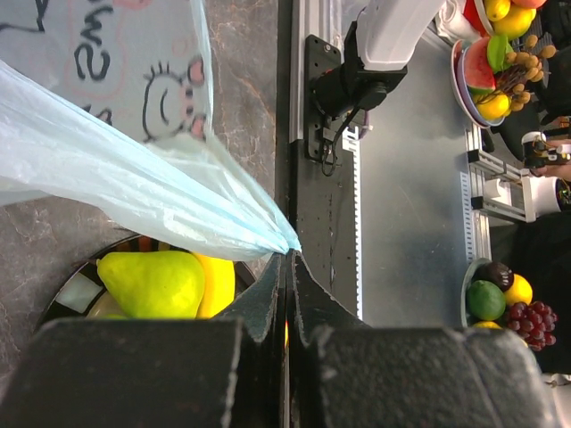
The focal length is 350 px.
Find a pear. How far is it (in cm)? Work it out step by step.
Pixel: (159, 284)
Endpoints: (104, 284), (204, 284)
Size in pixels = 204 - 104 = 100 px
True size ~ 8.1 cm
Distance = focal length * true size / size in pixels = 350 * 8.1 / 100 = 28.4 cm
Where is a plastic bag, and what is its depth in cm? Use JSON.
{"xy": [211, 209], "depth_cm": 14.0}
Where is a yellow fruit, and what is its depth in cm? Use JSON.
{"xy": [520, 292], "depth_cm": 68.5}
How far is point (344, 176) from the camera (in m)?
0.540
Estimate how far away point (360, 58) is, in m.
0.397
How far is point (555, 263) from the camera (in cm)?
80.5
